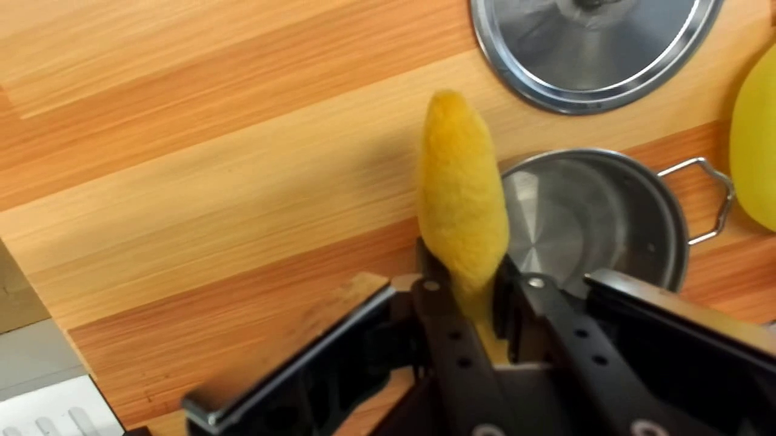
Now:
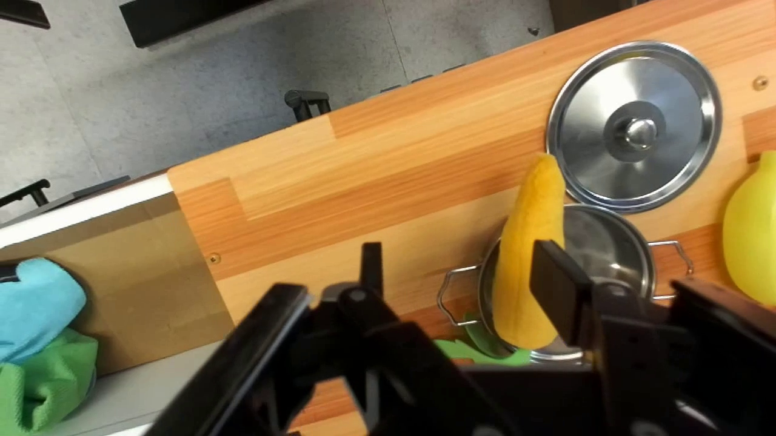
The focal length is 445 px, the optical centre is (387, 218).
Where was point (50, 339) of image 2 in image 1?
out of view
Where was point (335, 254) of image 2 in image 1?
[167, 170]
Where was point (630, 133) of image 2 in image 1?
out of view
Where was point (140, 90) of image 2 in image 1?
hidden
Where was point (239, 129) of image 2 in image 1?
hidden
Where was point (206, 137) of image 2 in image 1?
hidden
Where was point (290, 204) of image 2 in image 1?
[86, 91]
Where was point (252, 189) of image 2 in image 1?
[19, 66]
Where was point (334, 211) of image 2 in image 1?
[157, 103]
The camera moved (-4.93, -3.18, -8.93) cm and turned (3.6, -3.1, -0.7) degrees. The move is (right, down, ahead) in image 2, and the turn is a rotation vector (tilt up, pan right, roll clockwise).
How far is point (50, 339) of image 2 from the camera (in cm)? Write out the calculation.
In image 1: out of view, so can't triangulate
Depth by eye ≈ 36.2 cm
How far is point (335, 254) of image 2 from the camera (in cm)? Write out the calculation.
In image 1: (167, 170)
Lens distortion: small
Corrected for the turn = (167, 170) rotated by (-3.6, 3.1, 0.7) degrees = (198, 197)
Disparity in x = 198 − 335 = -137 px
Pixels from centre = 198 − 387 = -189 px
Depth = (focal length × move right − pixels from centre × move ahead) ÷ disparity = (445 × (-4.93) − (-189) × (-8.93)) ÷ (-137) = (-2193.85 − 1687.77) ÷ (-137) = -3881.62 ÷ (-137) = 28.3 cm
